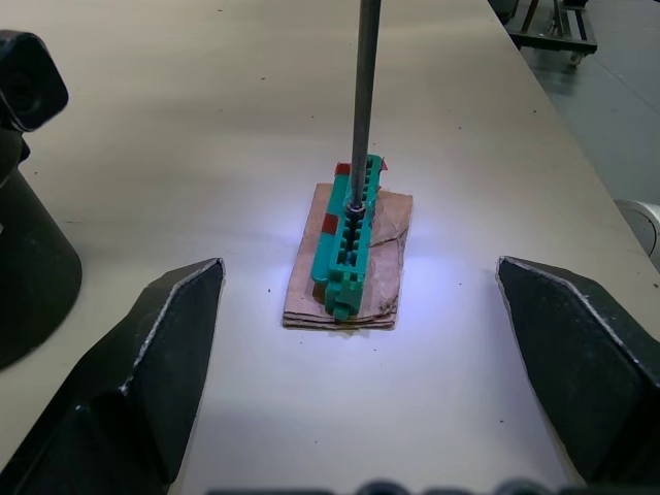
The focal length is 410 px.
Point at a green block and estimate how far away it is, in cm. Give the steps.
Position in the image: (340, 265)
Edge pixels: (324, 231), (370, 239)
Span in pixels = sqrt((370 - 324)^2 + (239 - 231)^2) = 47 px
Real span: about 1.1 cm
Depth = focal length * real span / span in pixels = 410 * 1.1 / 47 = 9.6 cm
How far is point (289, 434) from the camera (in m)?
0.082
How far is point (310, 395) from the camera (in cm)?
8.7
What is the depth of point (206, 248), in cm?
11.1
